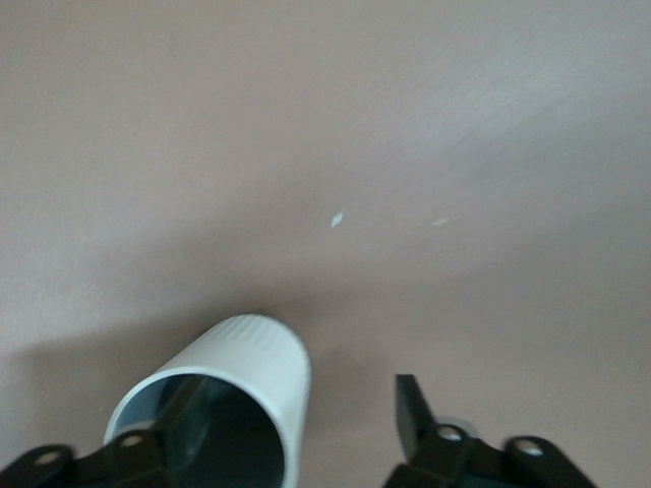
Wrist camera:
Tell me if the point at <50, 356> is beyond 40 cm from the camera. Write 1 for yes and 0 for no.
0
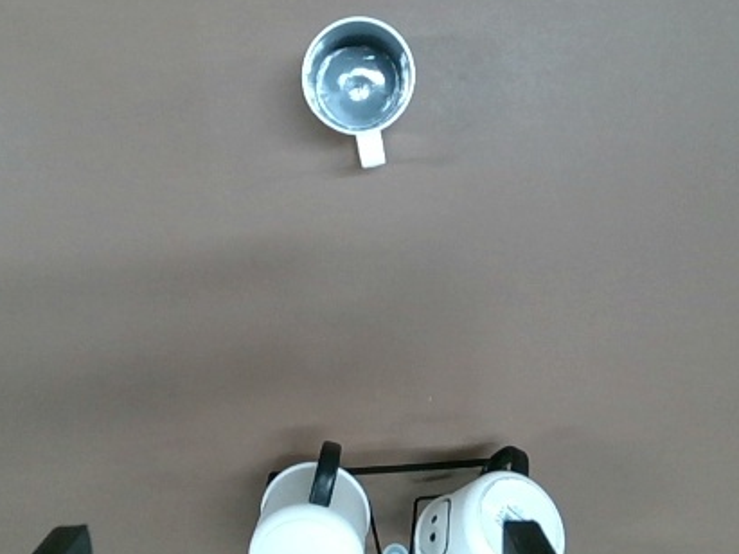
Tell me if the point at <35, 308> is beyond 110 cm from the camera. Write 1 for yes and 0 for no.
0
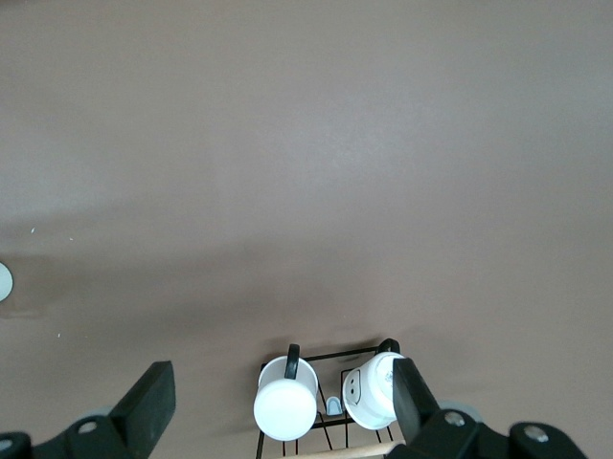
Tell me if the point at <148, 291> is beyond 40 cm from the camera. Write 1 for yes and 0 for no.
1
